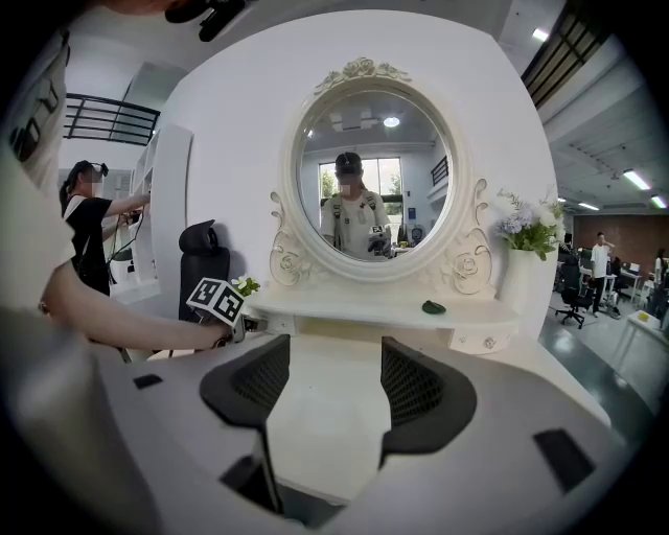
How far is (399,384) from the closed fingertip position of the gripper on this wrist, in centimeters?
5.8

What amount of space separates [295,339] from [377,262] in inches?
11.89

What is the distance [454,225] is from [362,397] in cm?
42.6

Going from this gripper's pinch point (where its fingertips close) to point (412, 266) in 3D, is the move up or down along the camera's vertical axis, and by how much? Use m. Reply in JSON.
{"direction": "up", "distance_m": 0.041}

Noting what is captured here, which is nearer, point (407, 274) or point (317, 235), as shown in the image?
point (407, 274)

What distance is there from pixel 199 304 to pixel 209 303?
0.023 meters

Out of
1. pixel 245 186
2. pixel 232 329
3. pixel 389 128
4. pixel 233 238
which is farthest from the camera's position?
pixel 233 238

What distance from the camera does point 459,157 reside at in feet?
0.969

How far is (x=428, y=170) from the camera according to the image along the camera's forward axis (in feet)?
1.194

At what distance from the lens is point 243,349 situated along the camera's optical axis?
64 millimetres

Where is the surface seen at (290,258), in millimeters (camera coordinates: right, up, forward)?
(-141, 12, 478)

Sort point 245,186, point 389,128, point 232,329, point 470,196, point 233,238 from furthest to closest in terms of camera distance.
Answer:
1. point 233,238
2. point 245,186
3. point 389,128
4. point 470,196
5. point 232,329

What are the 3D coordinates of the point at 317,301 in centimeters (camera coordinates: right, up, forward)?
(-5.1, -10.9, 42.9)

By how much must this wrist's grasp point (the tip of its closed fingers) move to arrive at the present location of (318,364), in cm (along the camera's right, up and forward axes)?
(-3.0, -16.5, 19.4)

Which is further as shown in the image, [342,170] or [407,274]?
[342,170]

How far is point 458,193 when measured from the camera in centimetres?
31.9

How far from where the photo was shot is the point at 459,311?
0.995 feet

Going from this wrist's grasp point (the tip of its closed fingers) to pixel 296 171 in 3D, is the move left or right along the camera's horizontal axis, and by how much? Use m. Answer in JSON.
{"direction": "left", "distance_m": 0.114}

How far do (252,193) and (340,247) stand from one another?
42.4cm

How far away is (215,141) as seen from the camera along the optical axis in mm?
619

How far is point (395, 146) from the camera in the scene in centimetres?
37.9

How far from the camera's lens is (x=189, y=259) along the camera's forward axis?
0.696 metres

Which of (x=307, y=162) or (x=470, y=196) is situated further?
(x=307, y=162)

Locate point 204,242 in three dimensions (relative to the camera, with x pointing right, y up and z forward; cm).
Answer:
(-60.4, 8.9, 60.0)

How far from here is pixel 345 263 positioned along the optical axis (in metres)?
0.425

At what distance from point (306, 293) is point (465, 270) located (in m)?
0.458

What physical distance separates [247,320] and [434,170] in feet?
1.999
